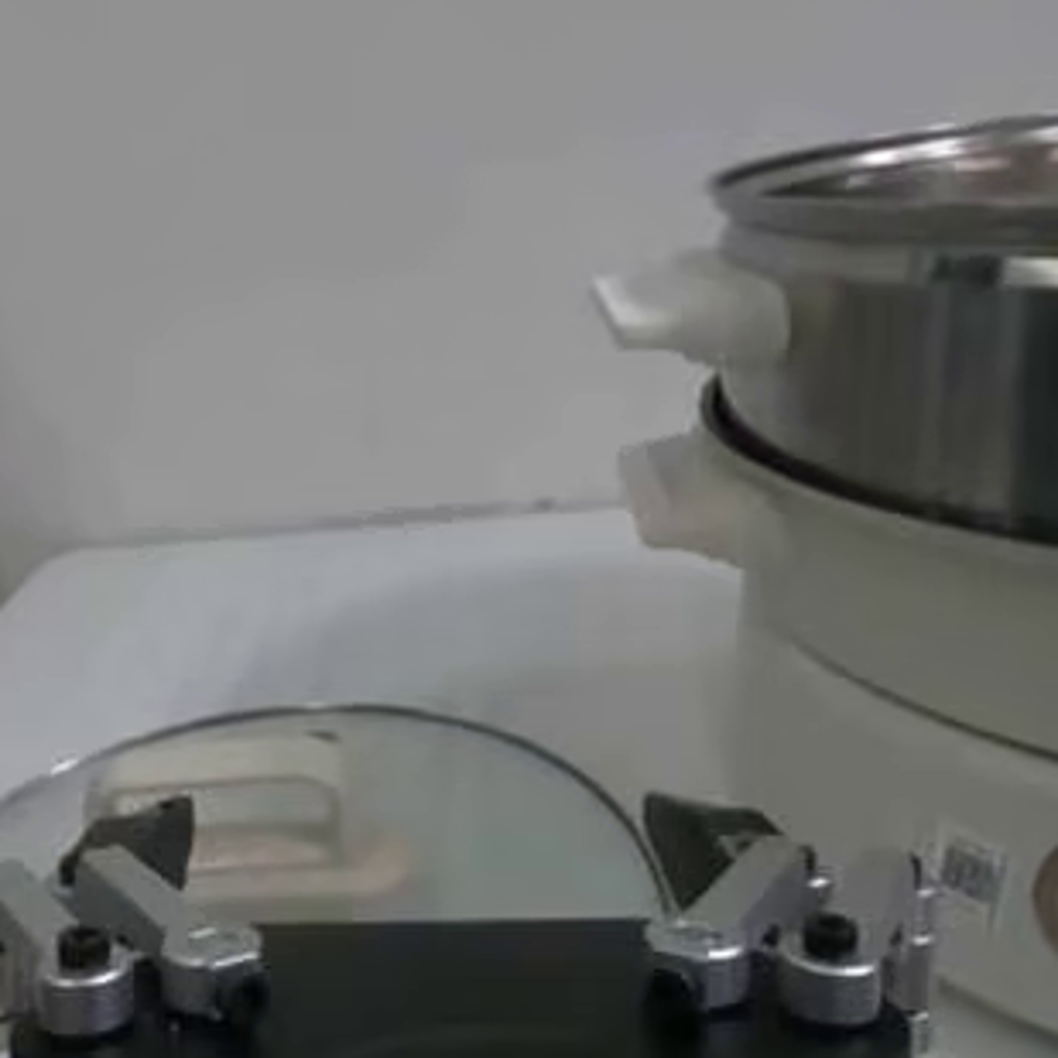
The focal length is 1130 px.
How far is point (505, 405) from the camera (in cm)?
69.9
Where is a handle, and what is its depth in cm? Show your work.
Position in the image: (689, 306)
Edges: (600, 309), (785, 309)
Apparent size = 785 - 600 = 185 px
Actual size: about 5.1 cm
Distance from the camera = focal length * actual size / apparent size = 1130 * 5.1 / 185 = 31.2 cm
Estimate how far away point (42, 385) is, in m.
0.71
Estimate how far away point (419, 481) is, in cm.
72.1
